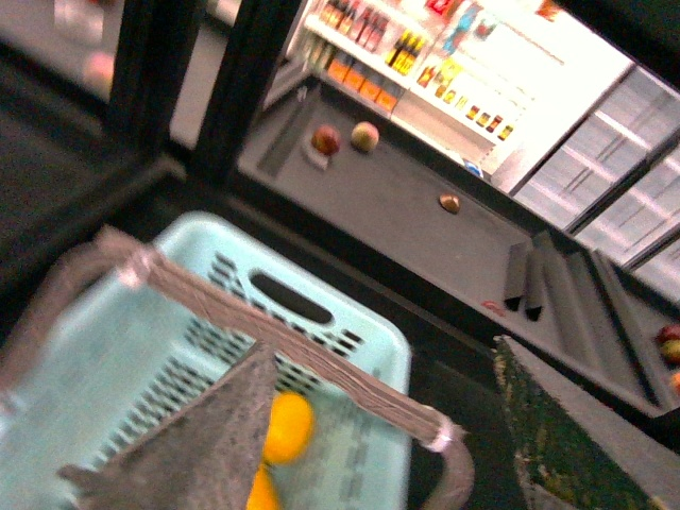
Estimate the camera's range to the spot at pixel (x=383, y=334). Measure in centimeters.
Somewhere near 47.8 cm.
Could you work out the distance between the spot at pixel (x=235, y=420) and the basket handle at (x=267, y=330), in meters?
Roughly 0.174 m.
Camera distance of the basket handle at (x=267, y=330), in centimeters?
I'd say 24.3 cm.
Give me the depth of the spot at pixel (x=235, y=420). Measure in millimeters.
The depth is 71 mm.
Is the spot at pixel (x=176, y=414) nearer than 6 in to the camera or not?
Yep
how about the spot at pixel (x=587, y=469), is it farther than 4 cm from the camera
Yep
